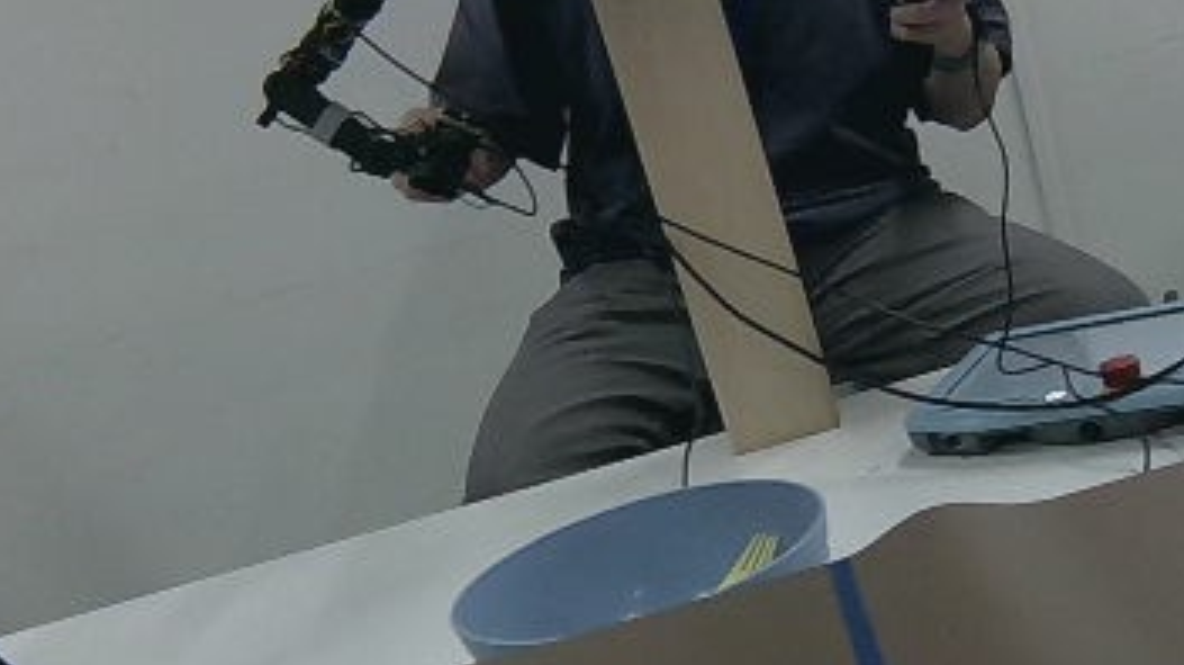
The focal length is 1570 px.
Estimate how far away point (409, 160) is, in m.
1.413
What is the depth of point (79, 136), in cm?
237.0
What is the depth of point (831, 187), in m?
1.638
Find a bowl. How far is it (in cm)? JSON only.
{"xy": [635, 558], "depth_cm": 86.9}
